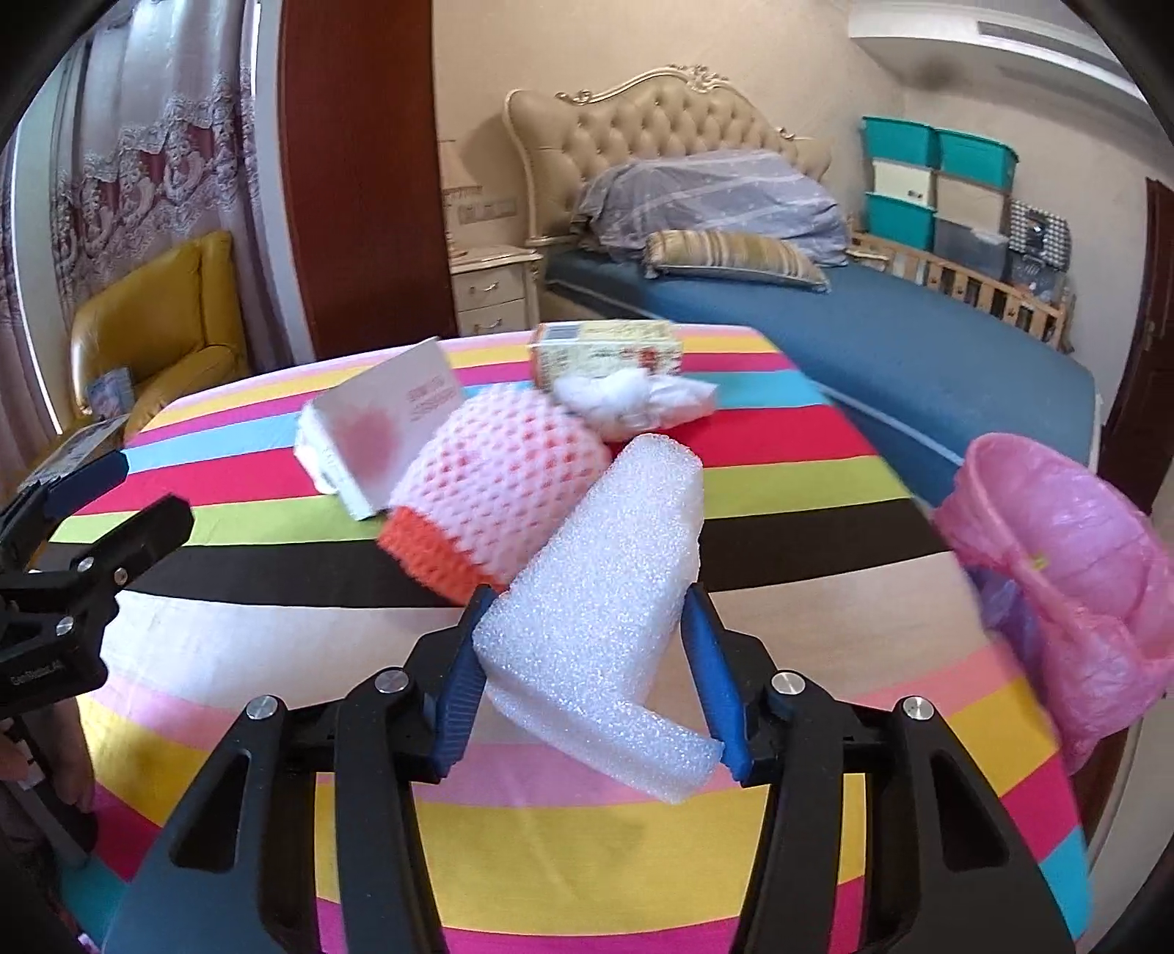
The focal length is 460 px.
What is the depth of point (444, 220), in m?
0.644
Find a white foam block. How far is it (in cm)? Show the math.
Pixel: (610, 595)
Endpoints: (474, 634), (680, 617)
Apparent size = √((680 − 474)² + (634 − 617)²) = 207 px
True size ≈ 4.9 cm
Depth = focal length × true size / apparent size = 460 × 4.9 / 207 = 10.9 cm
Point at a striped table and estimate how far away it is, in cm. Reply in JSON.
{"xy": [294, 646], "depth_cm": 16.4}
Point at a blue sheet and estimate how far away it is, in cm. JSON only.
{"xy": [918, 346], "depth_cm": 82.1}
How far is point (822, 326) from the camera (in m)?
0.881
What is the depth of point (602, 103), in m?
1.482
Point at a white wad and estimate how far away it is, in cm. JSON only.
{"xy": [632, 397], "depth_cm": 25.8}
